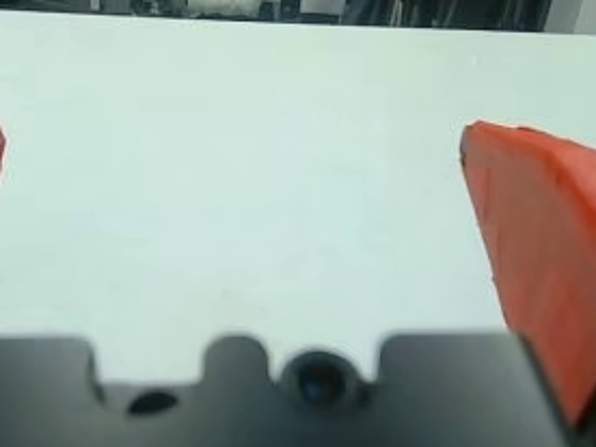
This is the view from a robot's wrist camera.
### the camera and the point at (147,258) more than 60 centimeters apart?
No.

